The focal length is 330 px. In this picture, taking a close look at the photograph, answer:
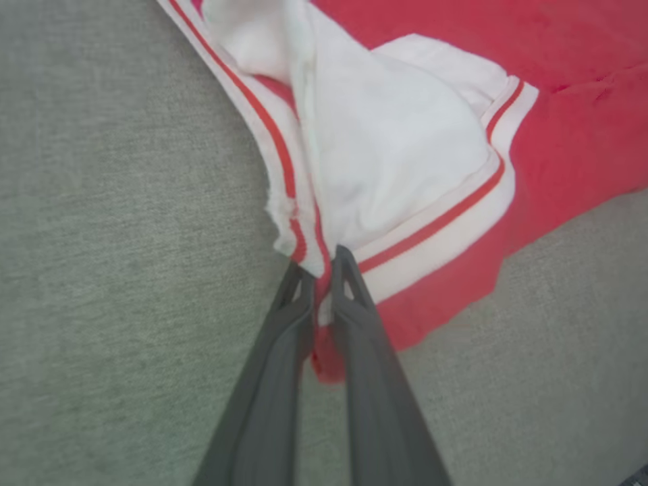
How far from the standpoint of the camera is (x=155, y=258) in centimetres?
12.4

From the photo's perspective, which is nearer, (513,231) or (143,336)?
(143,336)

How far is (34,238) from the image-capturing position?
0.119 metres

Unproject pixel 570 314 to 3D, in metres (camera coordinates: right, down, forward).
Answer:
(0.119, 0.035, 0.154)

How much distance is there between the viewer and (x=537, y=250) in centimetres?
15.5

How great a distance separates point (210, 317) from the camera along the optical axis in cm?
12.3

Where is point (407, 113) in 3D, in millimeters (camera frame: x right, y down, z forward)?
(32, -50, 126)

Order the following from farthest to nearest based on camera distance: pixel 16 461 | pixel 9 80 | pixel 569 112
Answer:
pixel 569 112 > pixel 9 80 > pixel 16 461

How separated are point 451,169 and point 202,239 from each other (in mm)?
99

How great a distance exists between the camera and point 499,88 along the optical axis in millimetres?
158

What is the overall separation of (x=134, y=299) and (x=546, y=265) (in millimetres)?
178

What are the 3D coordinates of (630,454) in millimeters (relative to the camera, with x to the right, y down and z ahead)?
(162, 113, 163)

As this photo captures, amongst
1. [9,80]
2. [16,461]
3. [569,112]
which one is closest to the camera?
[16,461]

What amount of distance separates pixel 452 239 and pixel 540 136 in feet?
0.283

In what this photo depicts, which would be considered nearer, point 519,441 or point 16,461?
point 16,461

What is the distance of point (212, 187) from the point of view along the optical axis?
132 millimetres

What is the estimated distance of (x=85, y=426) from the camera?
4.40 inches

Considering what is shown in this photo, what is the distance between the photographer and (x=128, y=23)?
0.144 metres

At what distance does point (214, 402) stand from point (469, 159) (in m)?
0.132

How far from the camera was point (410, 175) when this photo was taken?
0.122m

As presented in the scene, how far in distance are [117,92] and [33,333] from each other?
95 millimetres

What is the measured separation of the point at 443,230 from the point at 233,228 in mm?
81

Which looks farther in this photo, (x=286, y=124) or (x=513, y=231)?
(x=513, y=231)
